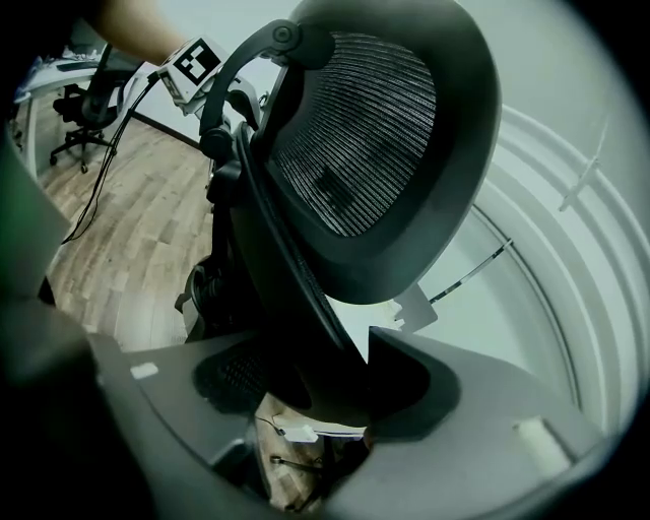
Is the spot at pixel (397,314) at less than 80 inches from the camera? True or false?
true
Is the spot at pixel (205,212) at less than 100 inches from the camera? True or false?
true
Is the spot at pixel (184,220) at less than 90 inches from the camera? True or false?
true
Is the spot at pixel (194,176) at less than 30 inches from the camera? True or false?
false
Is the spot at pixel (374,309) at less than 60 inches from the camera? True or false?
true
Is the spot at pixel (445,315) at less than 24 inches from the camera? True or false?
false
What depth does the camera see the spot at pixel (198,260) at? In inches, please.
35.8
